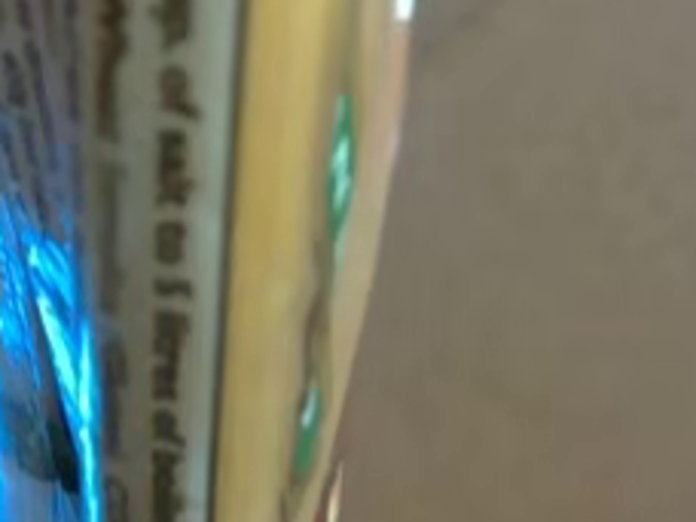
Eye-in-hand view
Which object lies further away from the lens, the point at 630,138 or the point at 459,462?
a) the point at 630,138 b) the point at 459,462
b
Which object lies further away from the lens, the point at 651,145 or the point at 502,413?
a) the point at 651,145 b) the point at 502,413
b
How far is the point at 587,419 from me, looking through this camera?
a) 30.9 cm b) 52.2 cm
a
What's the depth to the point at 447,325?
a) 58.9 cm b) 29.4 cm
b
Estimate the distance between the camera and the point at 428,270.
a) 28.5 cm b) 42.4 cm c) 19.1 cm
a
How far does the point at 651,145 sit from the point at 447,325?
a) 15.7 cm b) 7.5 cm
b
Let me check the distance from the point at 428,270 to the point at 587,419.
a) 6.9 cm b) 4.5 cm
a
